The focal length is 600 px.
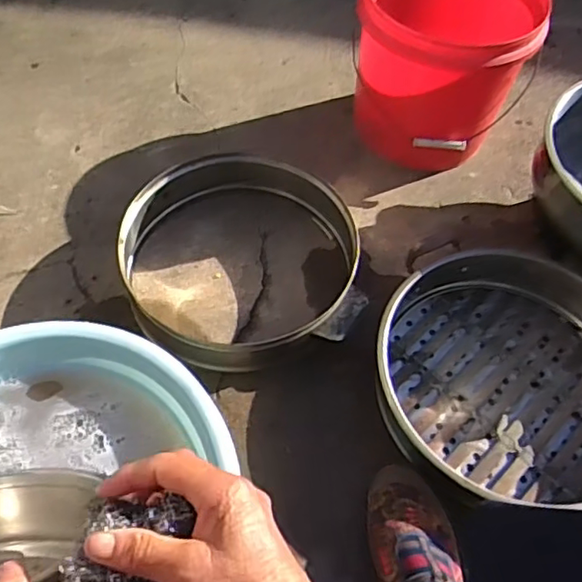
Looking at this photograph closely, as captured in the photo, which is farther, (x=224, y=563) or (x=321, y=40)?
(x=321, y=40)

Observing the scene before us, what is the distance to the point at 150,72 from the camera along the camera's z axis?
3.422ft

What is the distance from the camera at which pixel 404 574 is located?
22.95 inches

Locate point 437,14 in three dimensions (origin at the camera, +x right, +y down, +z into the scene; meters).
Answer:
(0.217, -0.409, 0.898)

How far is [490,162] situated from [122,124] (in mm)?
596

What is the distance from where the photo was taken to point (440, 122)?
858 mm

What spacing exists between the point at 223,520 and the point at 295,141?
73.9 centimetres

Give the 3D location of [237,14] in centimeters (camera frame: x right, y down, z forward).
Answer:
(-10.3, -52.8, 114.3)

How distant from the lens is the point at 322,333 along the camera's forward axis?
0.72 meters

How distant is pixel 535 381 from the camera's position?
2.490ft

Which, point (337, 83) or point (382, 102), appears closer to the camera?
point (382, 102)

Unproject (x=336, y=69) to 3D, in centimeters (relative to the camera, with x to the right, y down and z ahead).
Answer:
(7.9, -38.8, 105.6)

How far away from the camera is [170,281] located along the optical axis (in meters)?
0.81

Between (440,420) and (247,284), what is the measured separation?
0.30 metres

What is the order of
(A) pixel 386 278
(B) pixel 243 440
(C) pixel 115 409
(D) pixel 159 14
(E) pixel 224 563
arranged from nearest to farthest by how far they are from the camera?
(E) pixel 224 563, (C) pixel 115 409, (B) pixel 243 440, (A) pixel 386 278, (D) pixel 159 14

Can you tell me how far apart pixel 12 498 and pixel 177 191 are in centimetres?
48.9

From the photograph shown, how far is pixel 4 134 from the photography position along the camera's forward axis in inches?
37.33

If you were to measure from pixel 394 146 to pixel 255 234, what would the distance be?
9.81 inches

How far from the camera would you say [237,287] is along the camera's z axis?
2.653ft

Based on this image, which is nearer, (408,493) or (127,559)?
(127,559)

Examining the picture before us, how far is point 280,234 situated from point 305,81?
335 millimetres

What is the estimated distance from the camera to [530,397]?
2.449 ft

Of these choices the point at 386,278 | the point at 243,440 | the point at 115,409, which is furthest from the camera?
the point at 386,278
